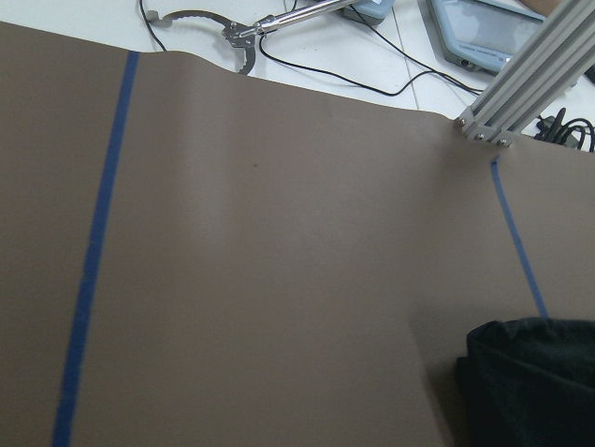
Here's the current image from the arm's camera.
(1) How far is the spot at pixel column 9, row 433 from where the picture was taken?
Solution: 10 inches
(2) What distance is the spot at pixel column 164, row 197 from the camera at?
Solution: 14 inches
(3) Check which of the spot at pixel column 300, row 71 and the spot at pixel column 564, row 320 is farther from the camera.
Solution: the spot at pixel column 300, row 71
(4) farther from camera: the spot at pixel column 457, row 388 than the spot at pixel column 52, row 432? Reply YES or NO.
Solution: YES
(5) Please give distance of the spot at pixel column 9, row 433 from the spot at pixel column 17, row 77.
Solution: 11 inches
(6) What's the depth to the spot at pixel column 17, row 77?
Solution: 15 inches
